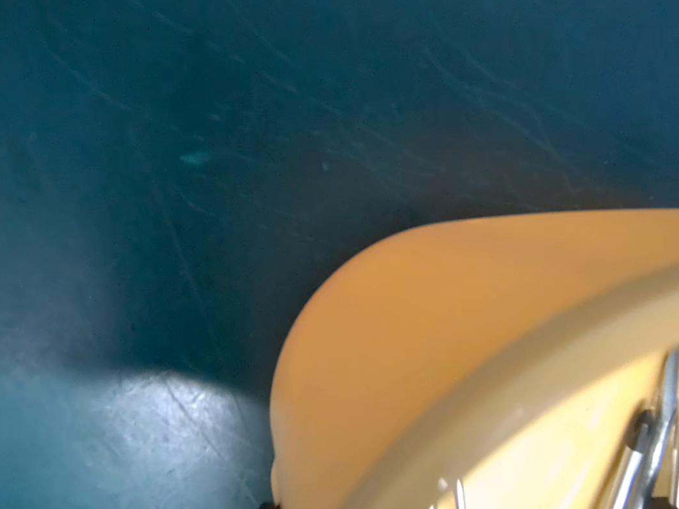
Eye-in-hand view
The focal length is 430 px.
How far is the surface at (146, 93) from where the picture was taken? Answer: The surface at (146, 93) sits about 7.7 centimetres away.
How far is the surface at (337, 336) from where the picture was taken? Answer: The surface at (337, 336) sits about 8.9 centimetres away.
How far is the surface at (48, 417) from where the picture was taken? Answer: The surface at (48, 417) sits about 9.7 centimetres away.
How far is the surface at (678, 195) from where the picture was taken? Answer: The surface at (678, 195) sits about 12.5 centimetres away.
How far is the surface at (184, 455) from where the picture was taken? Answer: The surface at (184, 455) sits about 11.2 centimetres away.
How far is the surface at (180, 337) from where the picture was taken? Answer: The surface at (180, 337) sits about 9.9 centimetres away.
